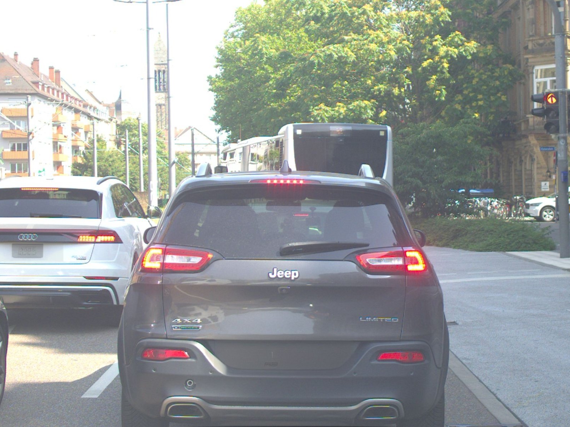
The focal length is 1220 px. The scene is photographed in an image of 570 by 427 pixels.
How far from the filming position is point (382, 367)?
6216mm

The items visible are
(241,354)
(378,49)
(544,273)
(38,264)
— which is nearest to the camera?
(241,354)

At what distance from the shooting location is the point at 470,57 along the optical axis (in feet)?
230

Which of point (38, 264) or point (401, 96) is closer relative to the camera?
point (38, 264)

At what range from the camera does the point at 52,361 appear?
10846 millimetres

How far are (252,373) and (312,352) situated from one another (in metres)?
0.33

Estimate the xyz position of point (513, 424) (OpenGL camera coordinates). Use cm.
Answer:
(152, -140, -811)

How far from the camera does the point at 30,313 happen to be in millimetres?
12592

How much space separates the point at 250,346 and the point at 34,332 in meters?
7.22

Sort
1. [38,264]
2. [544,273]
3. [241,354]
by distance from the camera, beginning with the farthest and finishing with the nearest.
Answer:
[544,273], [38,264], [241,354]

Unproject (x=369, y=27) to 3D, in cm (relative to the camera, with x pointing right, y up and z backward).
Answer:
(450, 980, -6475)

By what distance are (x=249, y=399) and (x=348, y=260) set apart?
2.83 feet

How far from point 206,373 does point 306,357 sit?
0.53 meters

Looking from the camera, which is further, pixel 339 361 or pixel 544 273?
pixel 544 273

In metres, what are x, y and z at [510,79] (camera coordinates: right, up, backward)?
(11.51, 6.80, -62.33)

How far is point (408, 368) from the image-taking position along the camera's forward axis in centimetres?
623

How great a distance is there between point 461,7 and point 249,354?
62638mm

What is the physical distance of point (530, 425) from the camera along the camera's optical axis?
320 inches

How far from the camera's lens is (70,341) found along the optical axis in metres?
12.1

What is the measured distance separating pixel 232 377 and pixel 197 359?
0.66 ft

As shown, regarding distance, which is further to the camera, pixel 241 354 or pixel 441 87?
pixel 441 87

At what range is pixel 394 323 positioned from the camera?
6.23 meters

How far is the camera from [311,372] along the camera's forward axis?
6.24m
